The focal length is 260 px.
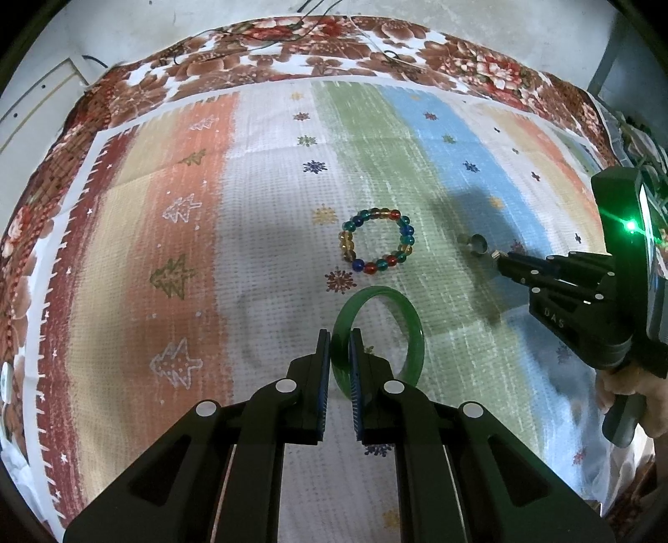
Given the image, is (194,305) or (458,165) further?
(458,165)

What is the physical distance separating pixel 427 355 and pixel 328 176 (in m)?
0.179

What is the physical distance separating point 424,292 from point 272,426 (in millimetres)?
156

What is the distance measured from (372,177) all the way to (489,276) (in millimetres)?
145

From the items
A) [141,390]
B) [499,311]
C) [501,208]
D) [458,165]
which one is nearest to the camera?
[141,390]

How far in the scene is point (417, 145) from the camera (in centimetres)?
27.3

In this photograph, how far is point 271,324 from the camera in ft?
0.552

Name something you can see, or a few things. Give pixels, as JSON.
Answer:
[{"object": "translucent green glass bangle", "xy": [411, 329]}]

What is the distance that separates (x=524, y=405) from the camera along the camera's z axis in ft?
0.481

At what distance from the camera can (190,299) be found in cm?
17.0

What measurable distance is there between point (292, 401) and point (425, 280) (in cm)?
15.0

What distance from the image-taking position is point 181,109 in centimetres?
29.5

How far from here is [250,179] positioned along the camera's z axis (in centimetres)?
22.5

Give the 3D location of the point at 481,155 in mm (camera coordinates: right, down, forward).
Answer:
(194, -164, 283)

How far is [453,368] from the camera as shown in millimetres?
162

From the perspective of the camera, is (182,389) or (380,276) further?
(380,276)

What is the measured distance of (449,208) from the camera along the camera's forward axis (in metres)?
0.231

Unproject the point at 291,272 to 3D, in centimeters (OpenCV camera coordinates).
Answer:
(-3.5, -0.2, 18.7)
